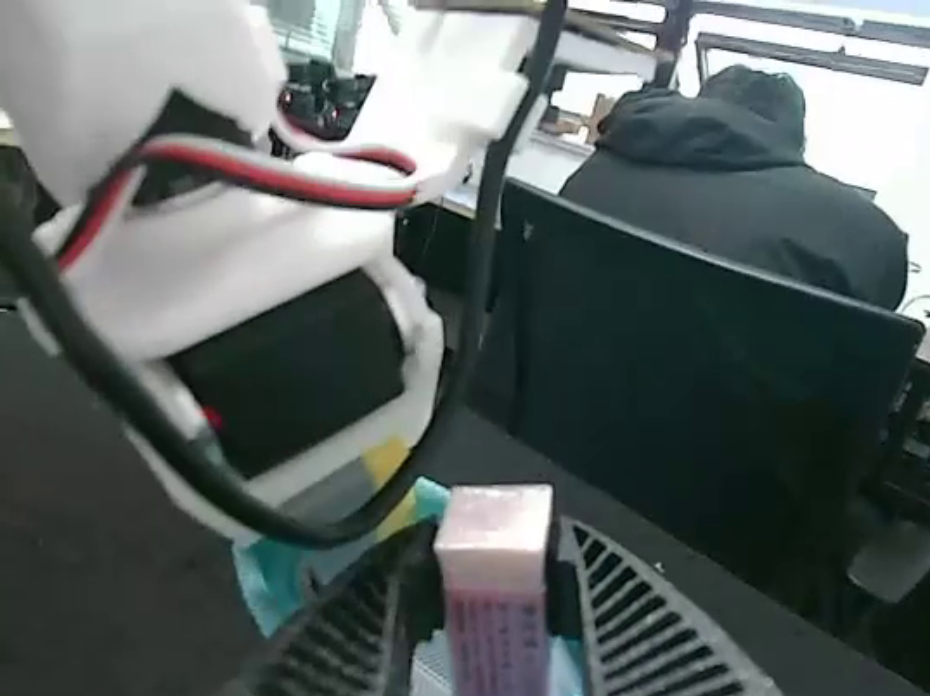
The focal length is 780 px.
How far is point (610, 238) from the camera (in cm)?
74.6
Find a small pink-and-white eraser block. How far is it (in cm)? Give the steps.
Location: (496, 651)
Edges: (446, 634), (548, 635)
Size in the image = √((548 − 446)² + (635 − 634)²) = 102 px
Real size ≈ 1.6 cm
Distance from the camera = focal length × real size / size in the image = 780 × 1.6 / 102 = 12.2 cm
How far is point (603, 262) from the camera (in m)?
0.756
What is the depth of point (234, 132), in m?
0.110
